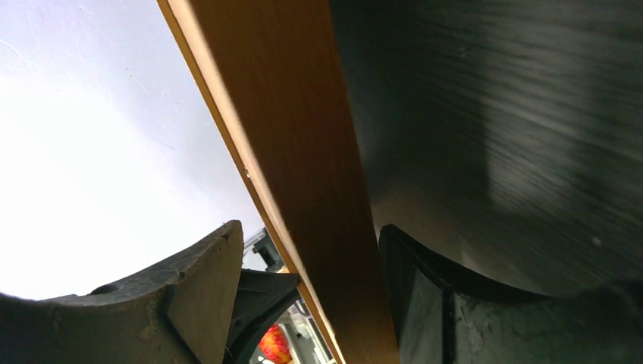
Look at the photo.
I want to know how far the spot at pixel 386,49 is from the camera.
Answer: 9.1 cm
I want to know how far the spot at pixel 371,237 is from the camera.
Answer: 10.6 cm
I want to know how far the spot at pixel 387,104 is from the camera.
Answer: 11.1 cm
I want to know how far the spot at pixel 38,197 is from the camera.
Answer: 69.9 cm
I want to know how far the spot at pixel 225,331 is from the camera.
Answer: 11.8 cm
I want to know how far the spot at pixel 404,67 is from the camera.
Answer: 8.7 cm
